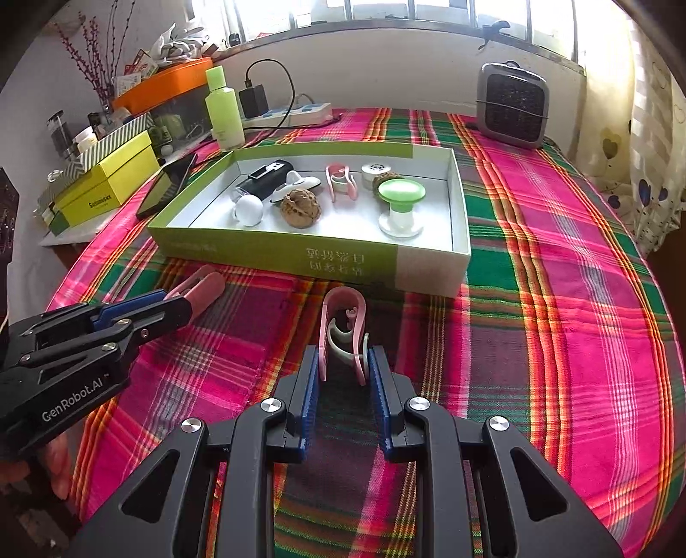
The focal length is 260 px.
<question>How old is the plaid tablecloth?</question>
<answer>Can't tell from the photo.</answer>
<question>How much distance separates the camera from the spot at (336, 142) (cm)?</question>
<answer>22.9cm</answer>
<question>The spot at (530, 118) or the box located at (278, 253): which one is nearer the camera?</question>
<answer>The box located at (278, 253)</answer>
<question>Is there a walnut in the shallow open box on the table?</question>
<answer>Yes, there is a walnut in the open box.</answer>
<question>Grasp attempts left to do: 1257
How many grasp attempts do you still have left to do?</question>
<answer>I have 1257 grasp attempts left to do.</answer>
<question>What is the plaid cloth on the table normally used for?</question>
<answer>It is normally used to cover and protect a table.</answer>
<question>Camera-to-spot at (389, 360) range (cm)?</question>
<answer>12.8cm</answer>
